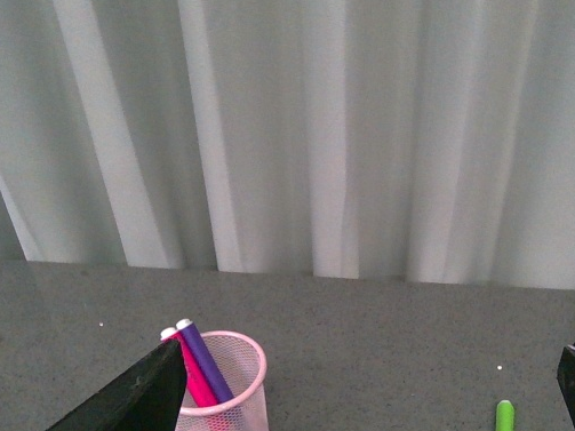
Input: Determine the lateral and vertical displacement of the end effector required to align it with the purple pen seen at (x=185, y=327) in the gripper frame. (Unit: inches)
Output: Move the gripper 4.9 inches to the left and 6.6 inches down.
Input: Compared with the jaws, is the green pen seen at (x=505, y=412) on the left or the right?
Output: My answer: right.
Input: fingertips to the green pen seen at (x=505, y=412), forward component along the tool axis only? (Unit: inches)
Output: Roughly 8.5 inches.
